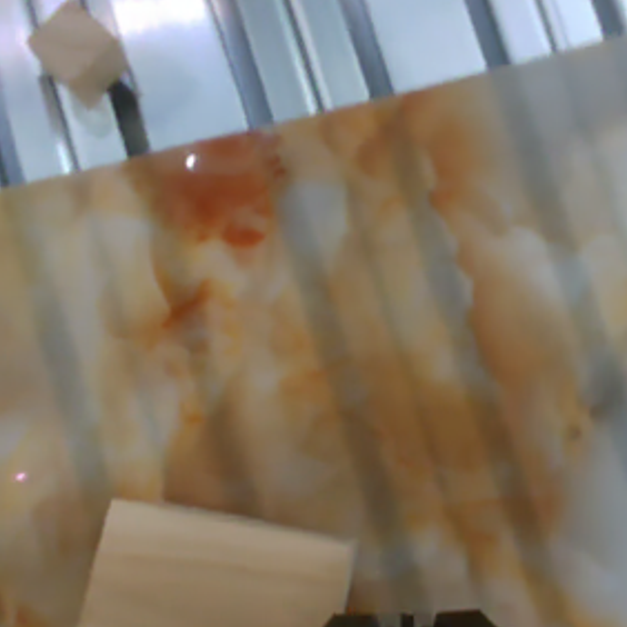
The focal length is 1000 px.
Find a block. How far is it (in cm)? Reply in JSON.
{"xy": [74, 45], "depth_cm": 30.4}
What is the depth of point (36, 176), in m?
0.32
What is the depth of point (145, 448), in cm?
30.6
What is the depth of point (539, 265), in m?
0.32
